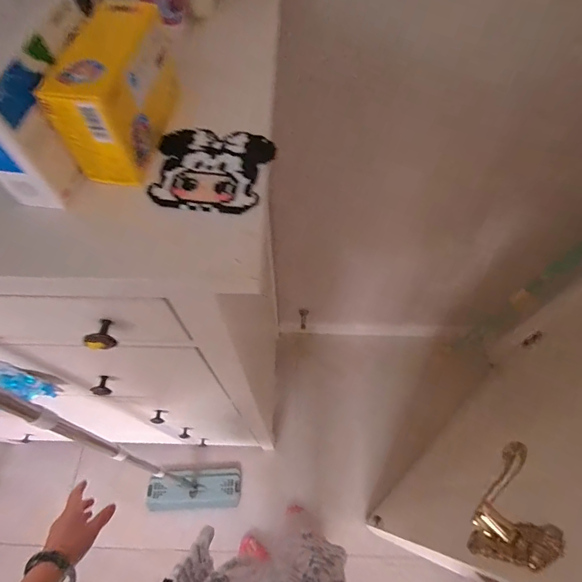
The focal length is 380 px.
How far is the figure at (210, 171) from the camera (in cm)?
31.2
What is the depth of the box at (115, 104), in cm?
29.8
